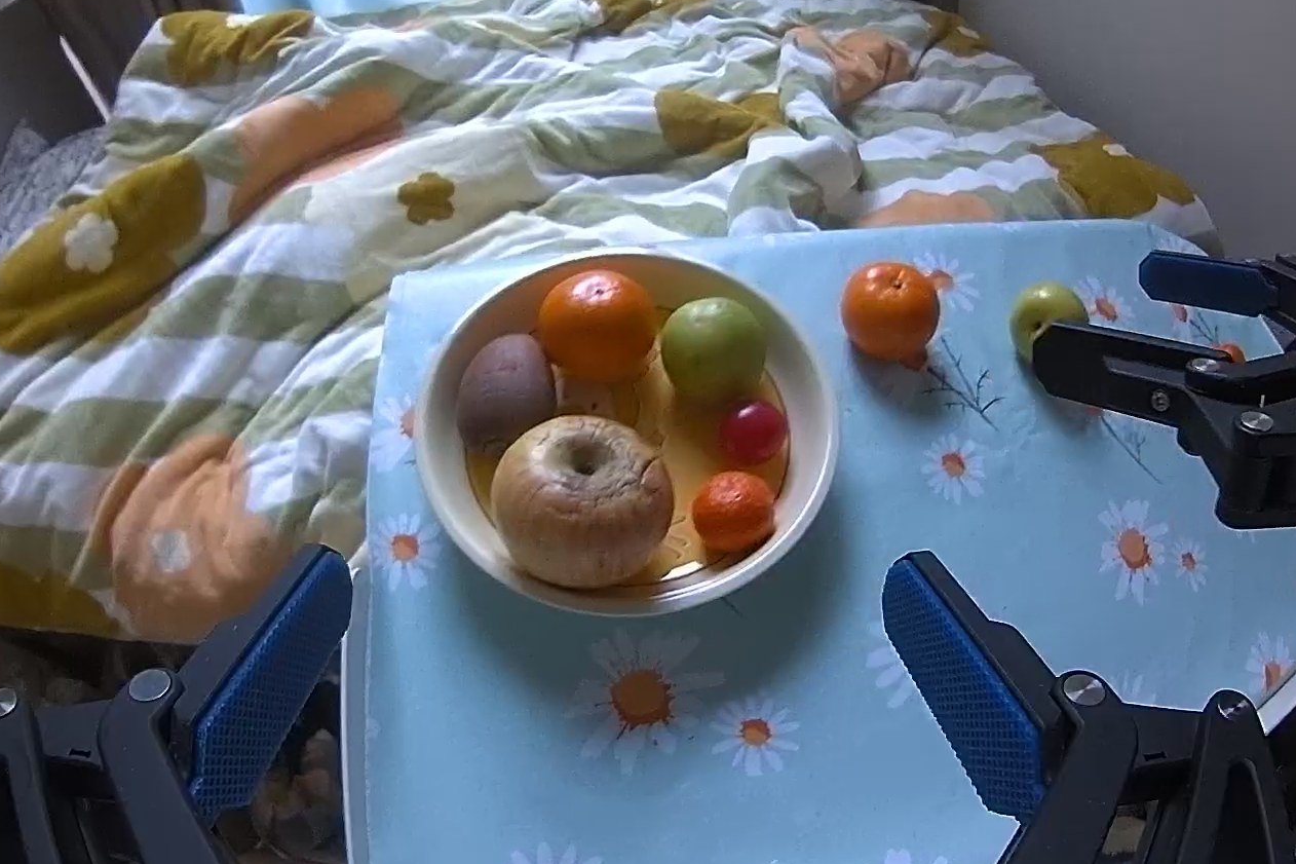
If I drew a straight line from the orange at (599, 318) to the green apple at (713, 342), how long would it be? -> 5.5 centimeters
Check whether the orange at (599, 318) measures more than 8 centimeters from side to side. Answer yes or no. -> no
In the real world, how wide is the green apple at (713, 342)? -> 5.2 centimeters
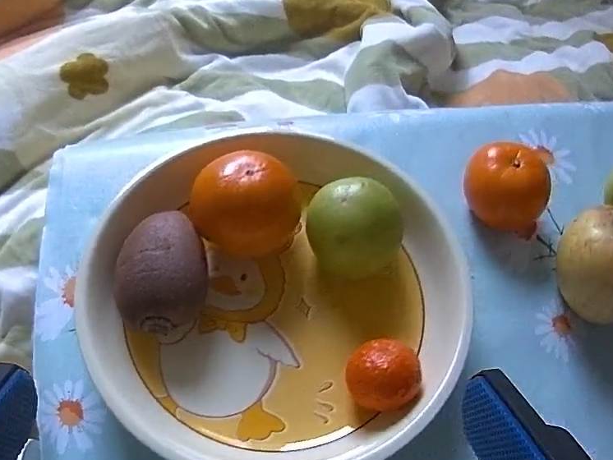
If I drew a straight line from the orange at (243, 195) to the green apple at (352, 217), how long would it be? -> 5.5 centimeters
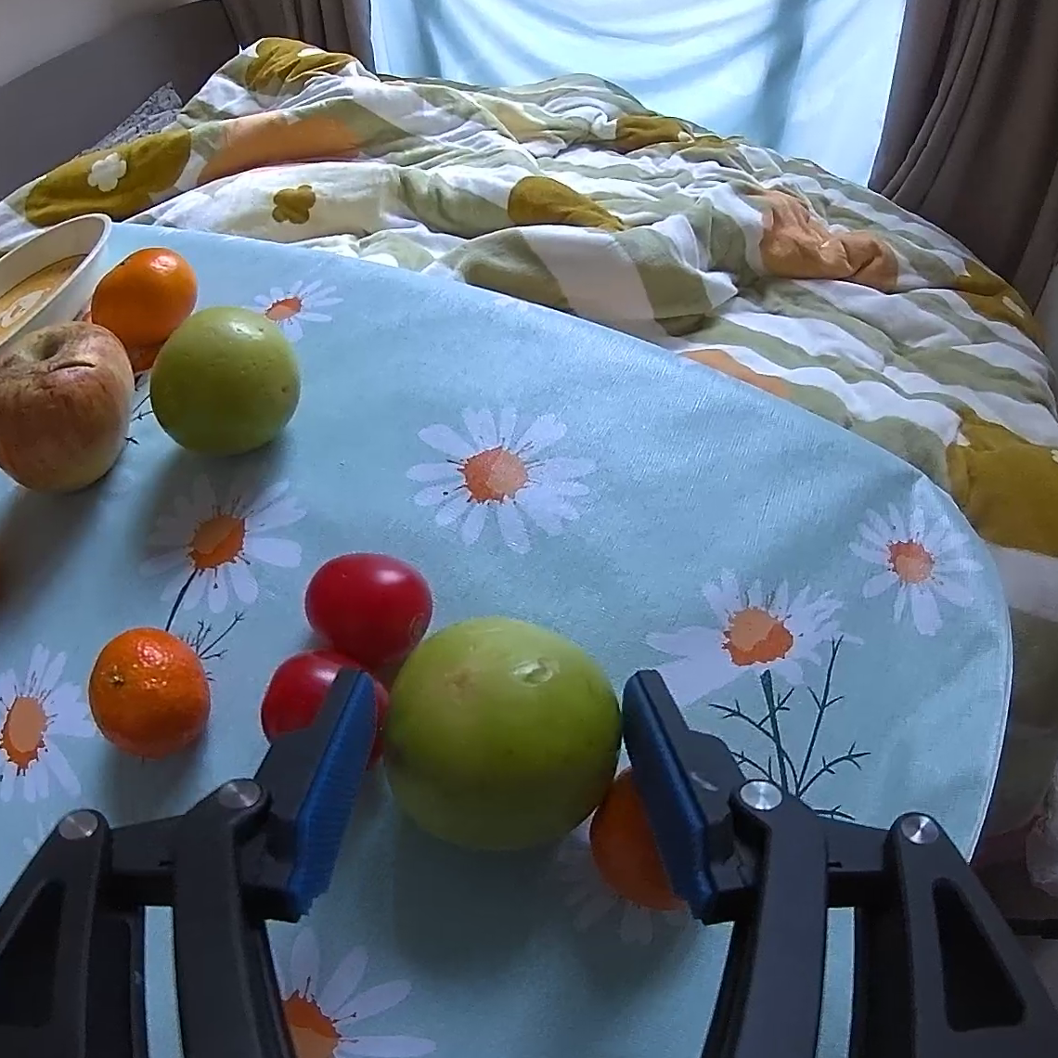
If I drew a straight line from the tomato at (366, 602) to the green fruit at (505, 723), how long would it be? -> 5.6 centimeters
